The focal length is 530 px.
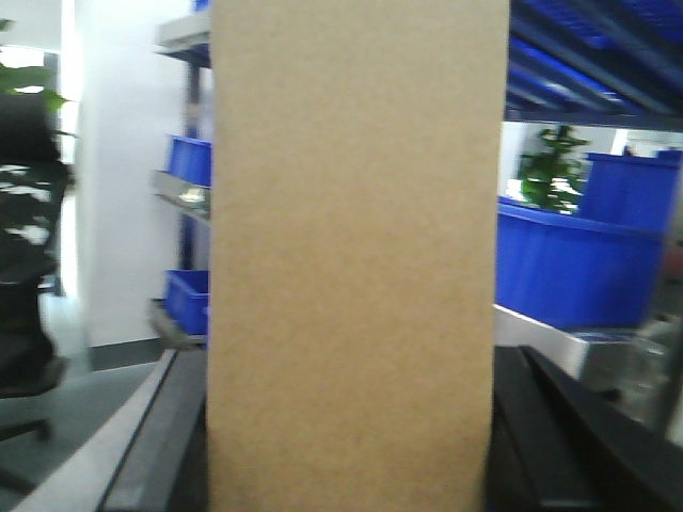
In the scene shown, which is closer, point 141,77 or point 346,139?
point 346,139

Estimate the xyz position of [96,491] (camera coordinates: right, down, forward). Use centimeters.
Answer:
(-3.1, 3.2, 6.8)

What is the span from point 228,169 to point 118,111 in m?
2.108

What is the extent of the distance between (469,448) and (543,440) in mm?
12

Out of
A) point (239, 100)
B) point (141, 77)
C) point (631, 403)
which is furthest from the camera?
point (141, 77)

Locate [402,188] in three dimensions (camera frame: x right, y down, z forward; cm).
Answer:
(1.0, -0.8, 8.3)

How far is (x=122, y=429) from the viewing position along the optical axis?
0.081m

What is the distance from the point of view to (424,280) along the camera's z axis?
85mm

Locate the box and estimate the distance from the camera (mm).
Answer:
(358,267), 84 mm

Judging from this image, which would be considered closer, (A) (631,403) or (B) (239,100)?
(B) (239,100)

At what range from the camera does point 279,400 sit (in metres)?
0.085

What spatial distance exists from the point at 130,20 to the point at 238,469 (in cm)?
212.0

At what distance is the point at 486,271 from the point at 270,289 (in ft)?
0.116

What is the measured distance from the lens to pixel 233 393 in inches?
3.34

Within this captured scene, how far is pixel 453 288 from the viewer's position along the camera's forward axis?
8.6 centimetres

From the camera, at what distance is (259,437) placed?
8.5 cm

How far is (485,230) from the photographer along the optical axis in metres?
0.087

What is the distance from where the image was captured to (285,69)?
0.081 m
